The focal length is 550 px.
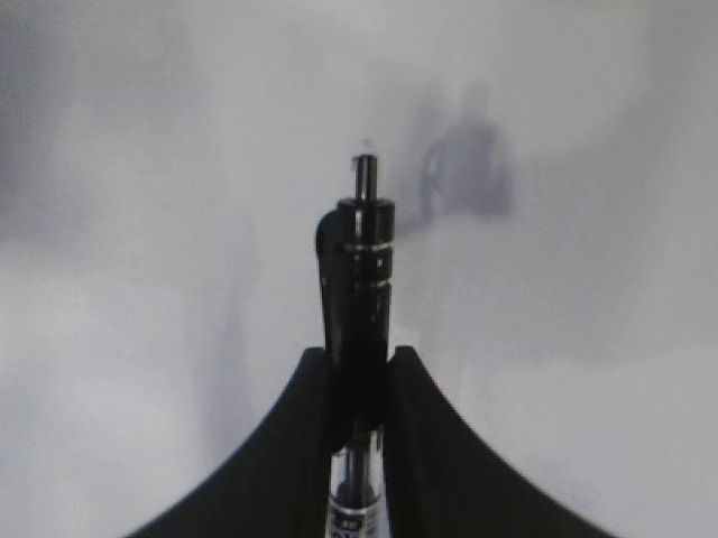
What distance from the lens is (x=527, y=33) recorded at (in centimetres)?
15.2

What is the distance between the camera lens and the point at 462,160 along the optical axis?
155 mm

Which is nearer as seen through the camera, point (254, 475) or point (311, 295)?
point (254, 475)

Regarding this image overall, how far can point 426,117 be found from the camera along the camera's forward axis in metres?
0.15

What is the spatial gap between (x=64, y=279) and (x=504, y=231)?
0.404ft

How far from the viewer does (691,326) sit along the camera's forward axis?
16.6 cm

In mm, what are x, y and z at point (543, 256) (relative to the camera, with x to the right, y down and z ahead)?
(53, 2, 160)

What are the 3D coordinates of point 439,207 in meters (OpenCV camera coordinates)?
(0.022, -0.011, 0.156)

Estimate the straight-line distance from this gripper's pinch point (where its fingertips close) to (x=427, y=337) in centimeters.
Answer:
4.5

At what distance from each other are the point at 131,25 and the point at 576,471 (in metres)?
0.18

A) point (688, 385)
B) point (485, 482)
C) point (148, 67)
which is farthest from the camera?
point (688, 385)

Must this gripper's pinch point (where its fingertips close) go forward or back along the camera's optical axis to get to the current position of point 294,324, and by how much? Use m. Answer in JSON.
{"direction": "forward", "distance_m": 0.037}

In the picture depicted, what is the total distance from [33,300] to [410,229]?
0.11 meters

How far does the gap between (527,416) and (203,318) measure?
0.10 m

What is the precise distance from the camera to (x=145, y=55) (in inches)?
5.75

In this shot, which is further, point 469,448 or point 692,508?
point 692,508

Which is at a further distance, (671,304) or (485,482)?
(671,304)

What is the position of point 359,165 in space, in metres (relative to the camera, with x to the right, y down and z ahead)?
(0.000, -0.016, 0.105)

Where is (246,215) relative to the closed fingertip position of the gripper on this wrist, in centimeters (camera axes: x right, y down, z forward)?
(-3.1, -3.4, 3.2)

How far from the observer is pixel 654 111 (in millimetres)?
157

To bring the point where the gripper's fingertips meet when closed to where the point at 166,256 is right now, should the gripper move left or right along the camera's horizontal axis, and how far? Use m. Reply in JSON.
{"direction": "left", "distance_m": 0.053}

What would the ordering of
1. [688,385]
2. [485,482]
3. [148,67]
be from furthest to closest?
[688,385]
[148,67]
[485,482]

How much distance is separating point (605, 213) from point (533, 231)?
0.070ft

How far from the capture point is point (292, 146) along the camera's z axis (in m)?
0.15

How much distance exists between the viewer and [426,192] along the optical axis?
0.509ft

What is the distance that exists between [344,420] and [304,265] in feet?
0.17

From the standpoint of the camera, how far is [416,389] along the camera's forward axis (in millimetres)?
96
